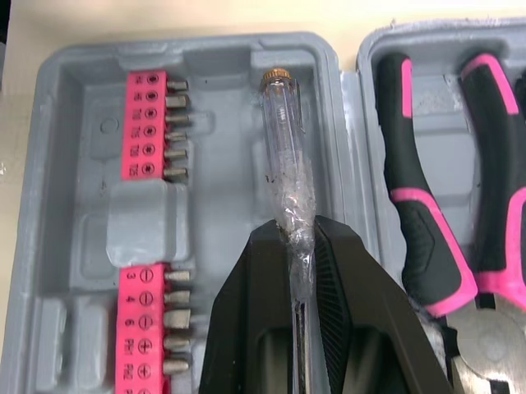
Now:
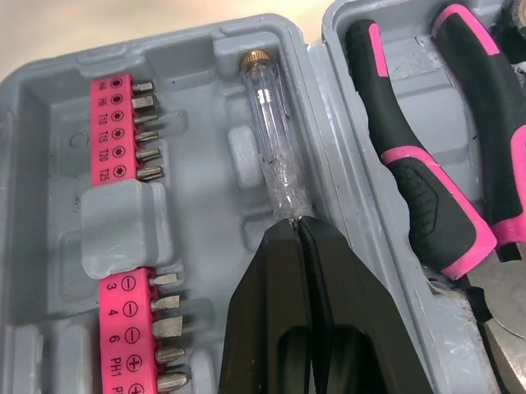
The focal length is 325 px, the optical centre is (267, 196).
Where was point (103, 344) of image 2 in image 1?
[119, 325]
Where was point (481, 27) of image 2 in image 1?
[506, 83]
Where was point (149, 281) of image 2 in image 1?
[164, 275]
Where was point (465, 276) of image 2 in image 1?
[444, 316]
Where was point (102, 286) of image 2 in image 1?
[122, 274]
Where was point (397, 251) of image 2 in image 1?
hidden
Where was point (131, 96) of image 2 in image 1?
[166, 94]
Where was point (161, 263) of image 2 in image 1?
[177, 259]
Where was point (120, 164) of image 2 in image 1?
[149, 162]
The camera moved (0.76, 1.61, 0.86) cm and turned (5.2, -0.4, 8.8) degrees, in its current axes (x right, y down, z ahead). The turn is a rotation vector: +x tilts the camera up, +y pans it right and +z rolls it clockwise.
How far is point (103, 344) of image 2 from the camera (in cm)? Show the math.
In image 1: (119, 325)
Lens distortion: small
Corrected for the turn = (119, 325) rotated by (-5.2, 0.4, -8.8) degrees = (140, 382)
Shift in y = 382 - 344 = 38 px
Pixels from centre = 382 - 196 = 186 px
Depth = (focal length × move down - pixels from centre × move ahead) / shift = (325 × 1.61 - 186 × 0.86) / 38 = (523.25 - 159.96) / 38 = 363.29 / 38 = 9.6 cm
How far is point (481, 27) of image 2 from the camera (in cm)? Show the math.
In image 1: (506, 83)
Lens distortion: small
Corrected for the turn = (506, 83) rotated by (-5.2, 0.4, -8.8) degrees = (485, 81)
Shift in y = 81 - 27 = 54 px
Pixels from centre = 81 - 196 = -115 px
Depth = (focal length × move down - pixels from centre × move ahead) / shift = (325 × 1.61 - (-115) × 0.86) / 54 = (523.25 - (-98.9)) / 54 = 622.15 / 54 = 11.5 cm
